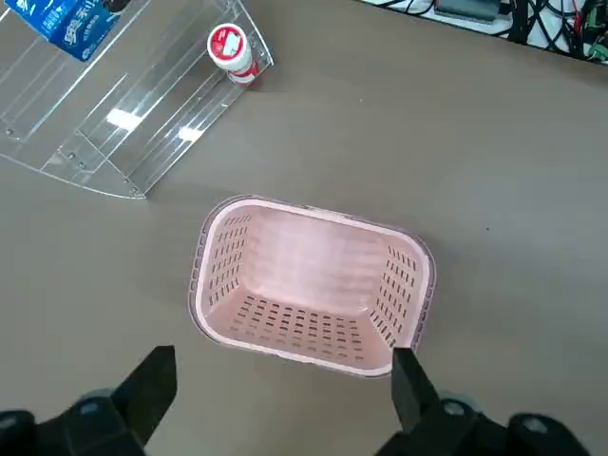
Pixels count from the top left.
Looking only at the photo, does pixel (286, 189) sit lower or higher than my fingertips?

In the photo, pixel (286, 189) appears higher than the fingertips.

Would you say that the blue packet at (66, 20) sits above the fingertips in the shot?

Yes.

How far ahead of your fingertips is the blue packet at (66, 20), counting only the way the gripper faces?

Estimated 9.0 in.

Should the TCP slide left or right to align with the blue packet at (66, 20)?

The blue packet at (66, 20)? left.

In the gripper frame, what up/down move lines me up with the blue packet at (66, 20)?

The gripper should go 9.1 in up.

